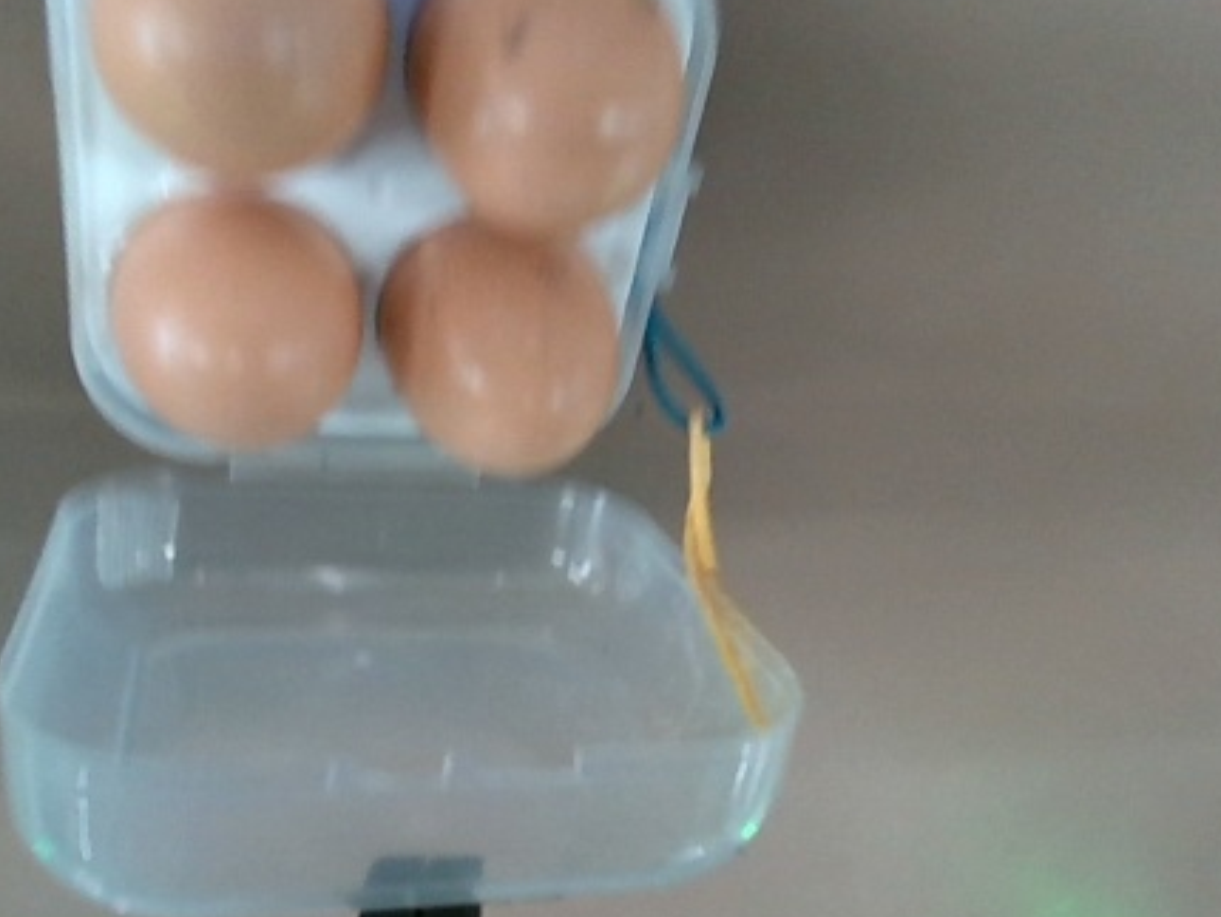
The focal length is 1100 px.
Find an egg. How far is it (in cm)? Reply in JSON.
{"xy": [543, 75], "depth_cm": 16.6}
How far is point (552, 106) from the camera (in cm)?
16.7
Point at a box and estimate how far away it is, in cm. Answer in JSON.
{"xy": [390, 185], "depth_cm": 19.0}
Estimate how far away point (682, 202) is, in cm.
21.7
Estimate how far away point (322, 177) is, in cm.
18.6
